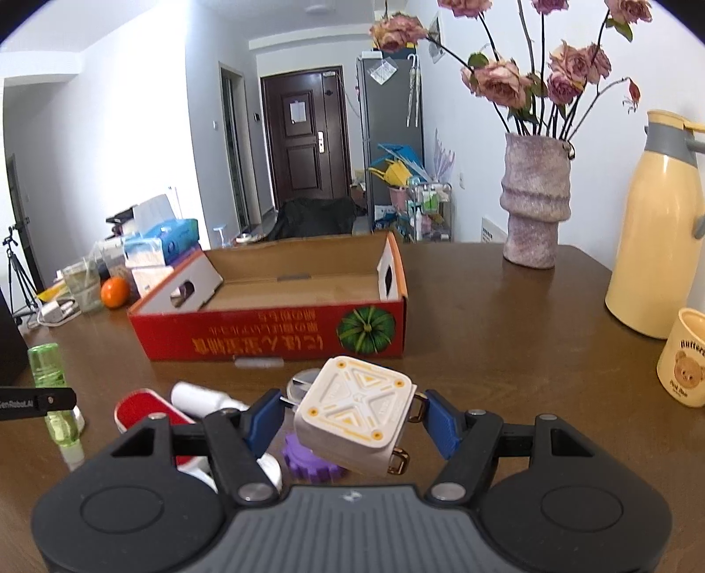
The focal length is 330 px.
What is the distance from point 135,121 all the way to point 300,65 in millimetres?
2597

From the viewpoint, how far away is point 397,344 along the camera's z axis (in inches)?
13.22

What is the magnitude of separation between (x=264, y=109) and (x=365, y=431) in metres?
5.014

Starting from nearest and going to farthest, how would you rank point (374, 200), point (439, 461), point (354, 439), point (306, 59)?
point (354, 439), point (439, 461), point (374, 200), point (306, 59)

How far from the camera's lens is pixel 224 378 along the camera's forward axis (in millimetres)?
336

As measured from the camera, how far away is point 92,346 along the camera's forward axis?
0.408 meters

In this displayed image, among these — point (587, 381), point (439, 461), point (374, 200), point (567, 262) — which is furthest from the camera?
point (374, 200)

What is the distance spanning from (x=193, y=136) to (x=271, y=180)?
88.74 inches

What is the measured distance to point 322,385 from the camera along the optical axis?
0.423ft

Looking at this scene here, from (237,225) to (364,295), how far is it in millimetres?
3351

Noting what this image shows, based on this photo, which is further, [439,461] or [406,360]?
[406,360]

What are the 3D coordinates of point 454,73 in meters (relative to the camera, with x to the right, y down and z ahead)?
(0.594, -1.449, 1.475)

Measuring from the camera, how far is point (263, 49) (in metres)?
3.305

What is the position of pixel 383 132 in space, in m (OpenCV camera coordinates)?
(0.269, -1.700, 2.654)

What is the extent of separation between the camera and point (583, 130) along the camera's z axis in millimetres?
586

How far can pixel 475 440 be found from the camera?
0.254 feet

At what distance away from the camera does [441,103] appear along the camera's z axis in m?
1.872

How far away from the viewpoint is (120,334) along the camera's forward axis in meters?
0.433

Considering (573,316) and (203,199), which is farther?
(203,199)

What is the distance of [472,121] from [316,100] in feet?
11.088

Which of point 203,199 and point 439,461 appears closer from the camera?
point 439,461

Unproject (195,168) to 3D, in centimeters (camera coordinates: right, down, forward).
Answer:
(-135.5, -127.8, 235.7)

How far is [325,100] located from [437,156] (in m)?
2.665
